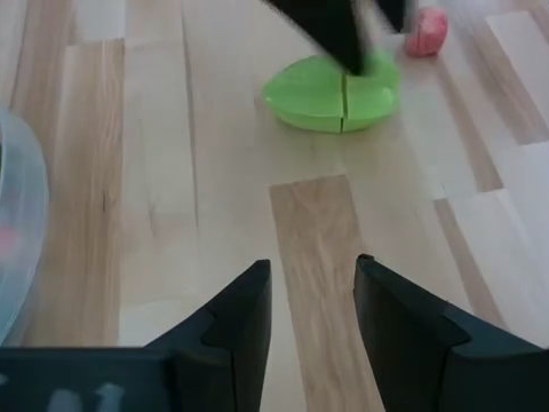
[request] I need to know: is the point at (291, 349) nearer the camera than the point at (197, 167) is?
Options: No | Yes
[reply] Yes
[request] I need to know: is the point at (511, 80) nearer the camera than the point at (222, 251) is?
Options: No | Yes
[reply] No
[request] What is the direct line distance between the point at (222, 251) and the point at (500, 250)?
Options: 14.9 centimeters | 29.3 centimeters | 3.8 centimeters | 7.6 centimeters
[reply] 14.9 centimeters
